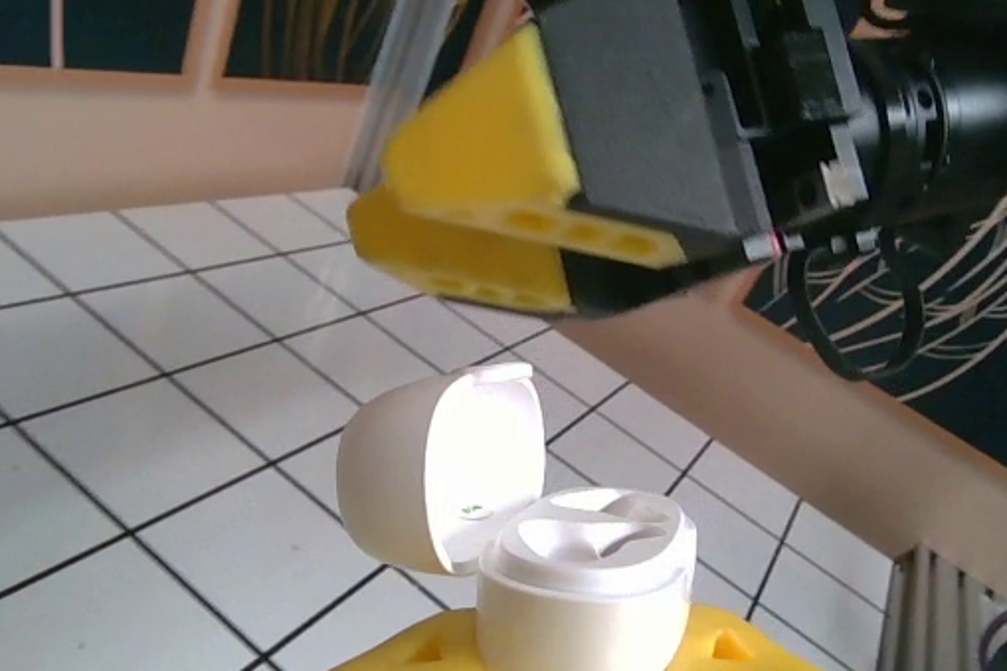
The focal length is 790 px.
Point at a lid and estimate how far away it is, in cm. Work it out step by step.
Pixel: (442, 458)
Endpoints: (426, 379), (461, 573)
Apparent size = √((461 − 426)² + (573 − 379)²) = 197 px
Actual size ≈ 2.1 cm
Distance = focal length × actual size / apparent size = 790 × 2.1 / 197 = 8.4 cm
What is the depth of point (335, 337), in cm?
63.5
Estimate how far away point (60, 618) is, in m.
0.353
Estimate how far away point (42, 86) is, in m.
0.558
